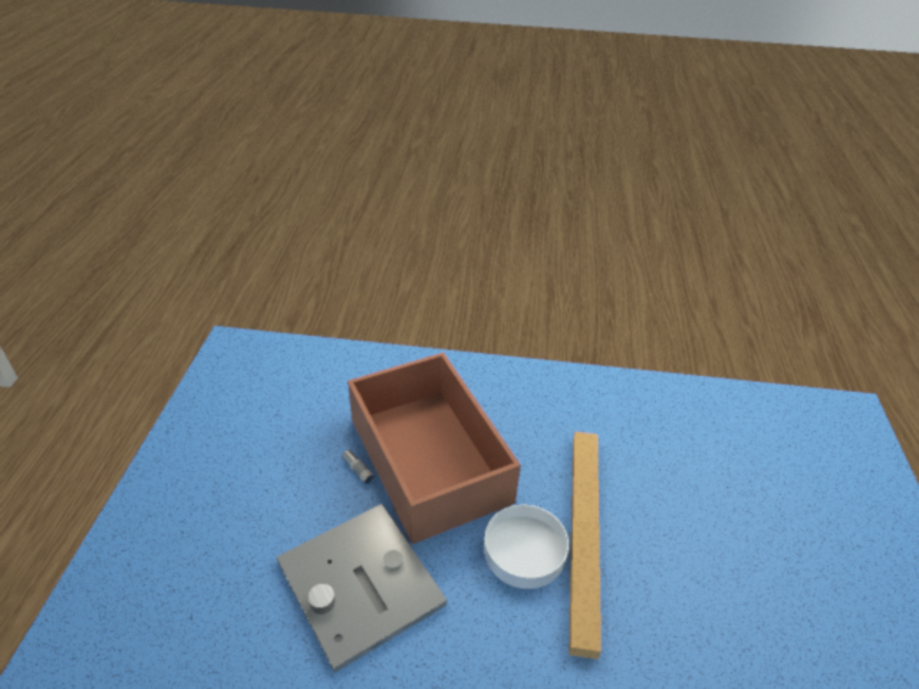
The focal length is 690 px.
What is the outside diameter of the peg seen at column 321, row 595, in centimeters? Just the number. 2.6
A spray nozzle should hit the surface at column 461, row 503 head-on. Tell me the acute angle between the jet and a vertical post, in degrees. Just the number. 90
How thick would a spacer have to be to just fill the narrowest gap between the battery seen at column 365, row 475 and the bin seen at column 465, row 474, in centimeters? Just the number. 0.8
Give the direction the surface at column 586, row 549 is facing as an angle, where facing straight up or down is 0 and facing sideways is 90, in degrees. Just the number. 0
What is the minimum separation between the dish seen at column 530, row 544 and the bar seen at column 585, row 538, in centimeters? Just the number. 0.5
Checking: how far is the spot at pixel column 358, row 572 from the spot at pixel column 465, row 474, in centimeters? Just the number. 17.9
